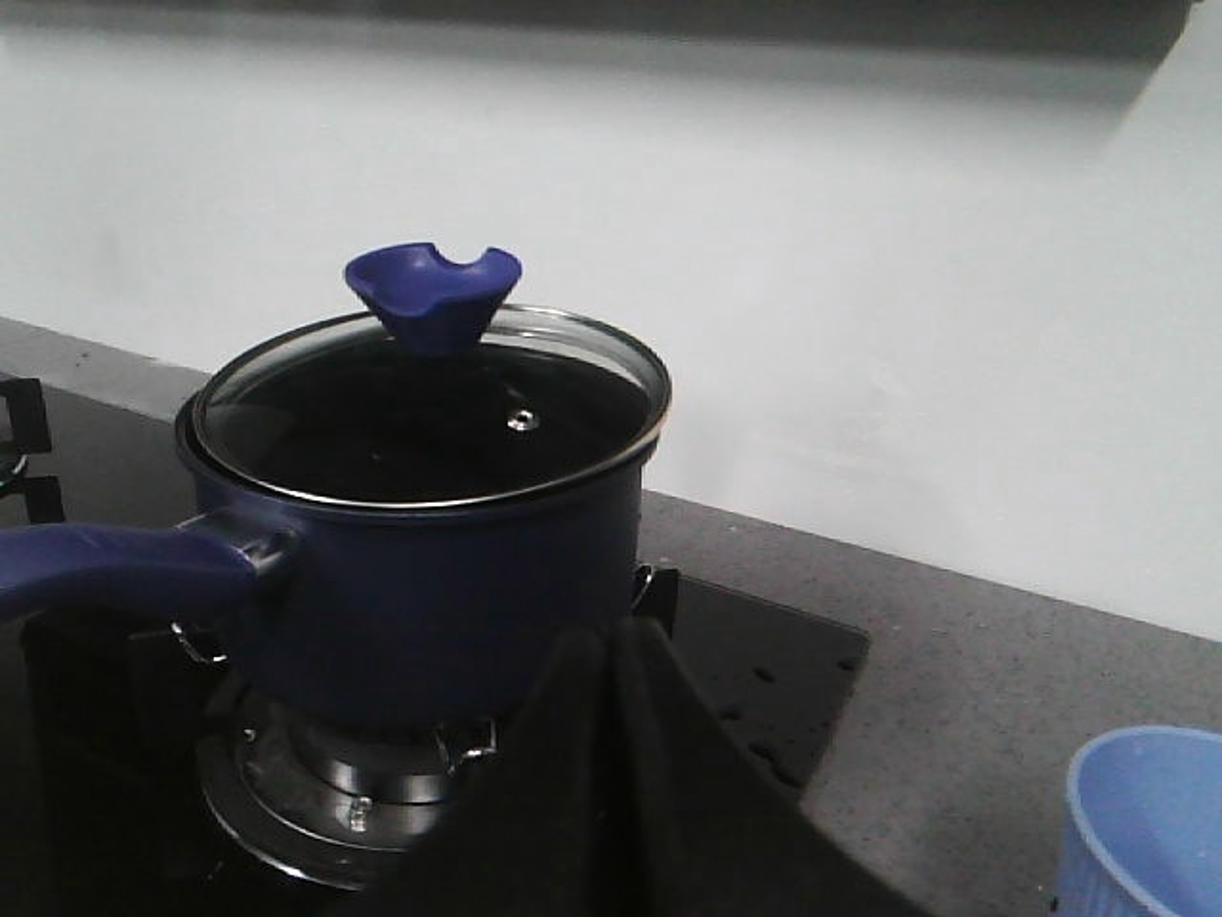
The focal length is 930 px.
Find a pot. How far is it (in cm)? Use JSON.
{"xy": [384, 583], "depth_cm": 27.8}
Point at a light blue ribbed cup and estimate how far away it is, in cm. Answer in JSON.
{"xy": [1142, 830], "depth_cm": 26.2}
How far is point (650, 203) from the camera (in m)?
0.569
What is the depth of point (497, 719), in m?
0.316
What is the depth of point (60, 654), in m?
0.434
